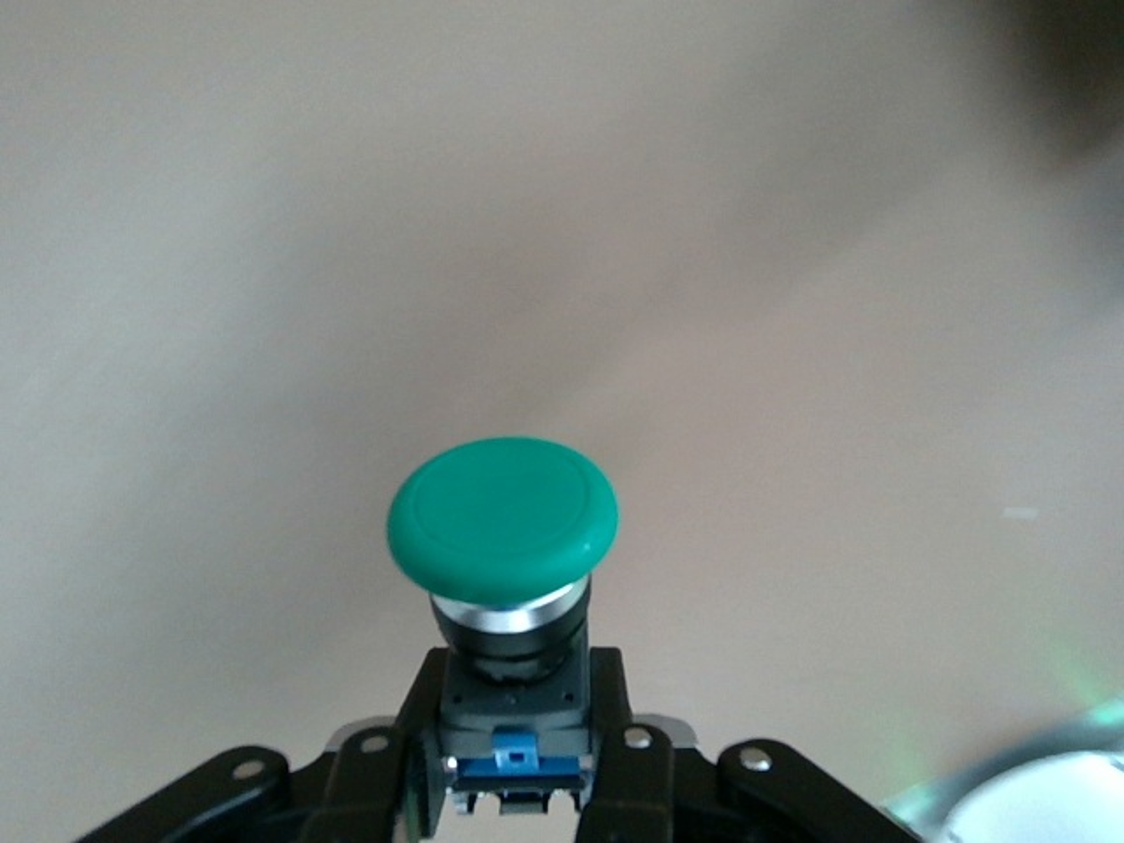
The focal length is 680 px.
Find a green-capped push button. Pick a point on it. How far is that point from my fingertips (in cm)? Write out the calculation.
Where the fingertips would meet: pixel (524, 686), depth ≈ 16.4 cm
Green-capped push button: pixel (501, 522), depth ≈ 11.3 cm
Forward = object depth - fingertip depth = 11.3 - 16.4 = -5.1 cm
Right of the fingertips ≈ -0.1 cm
Down from the fingertips ≈ -4.7 cm
Straight-line distance = sqrt(forward^2 + right^2 + down^2) = sqrt((-5.1)^2 + (-0.1)^2 + (-4.7)^2) = 6.9 cm
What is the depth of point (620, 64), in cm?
22.4
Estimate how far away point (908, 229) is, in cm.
26.2
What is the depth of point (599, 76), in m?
0.226
